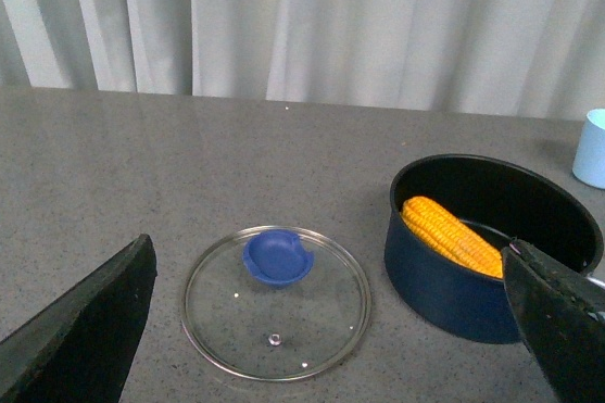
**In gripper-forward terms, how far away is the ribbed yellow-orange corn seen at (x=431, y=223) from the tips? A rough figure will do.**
23 centimeters in the pointing direction.

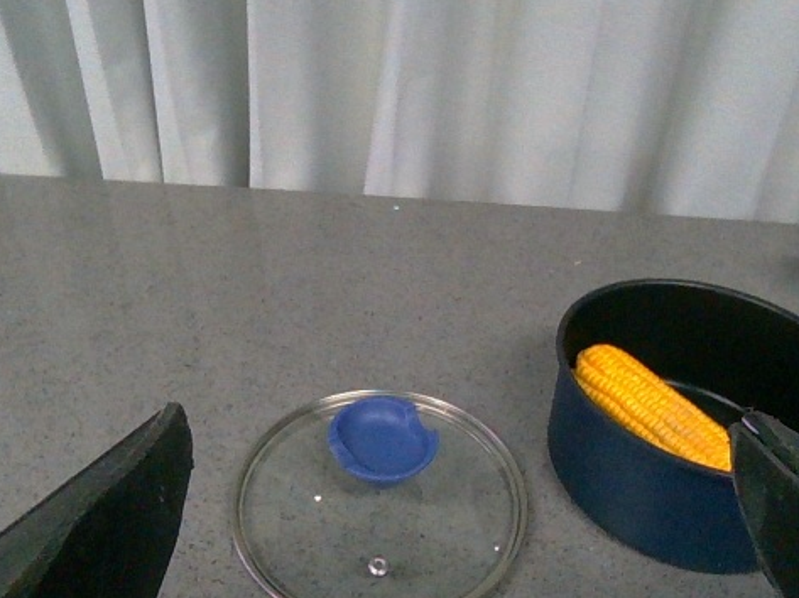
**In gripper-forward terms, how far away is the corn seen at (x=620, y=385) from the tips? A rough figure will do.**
23 centimeters in the pointing direction.

